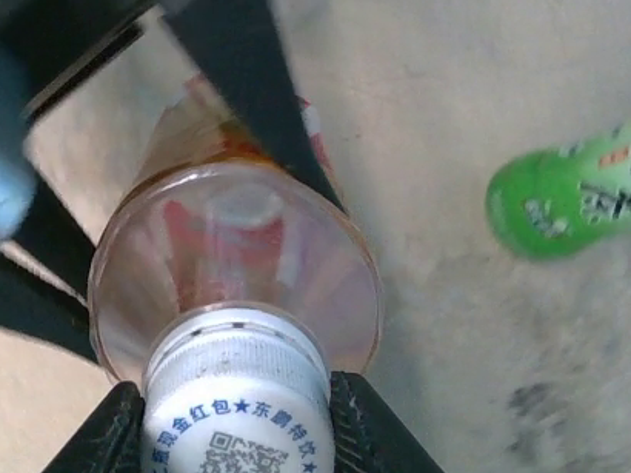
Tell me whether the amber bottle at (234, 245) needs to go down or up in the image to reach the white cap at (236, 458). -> Down
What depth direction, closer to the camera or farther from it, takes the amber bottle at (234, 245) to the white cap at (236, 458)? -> Closer
